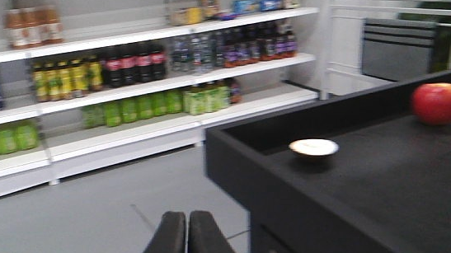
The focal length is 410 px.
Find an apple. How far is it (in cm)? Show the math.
Position in the image: (432, 103)
Opposite edges: (431, 83), (431, 124)
Size in the image = 124 - 83 = 41 px
Real size ~ 8.5 cm
Depth = focal length * real size / size in the image = 410 * 8.5 / 41 = 85.0 cm
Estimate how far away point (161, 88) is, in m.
2.492
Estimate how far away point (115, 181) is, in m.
2.289
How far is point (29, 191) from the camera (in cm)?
226.0
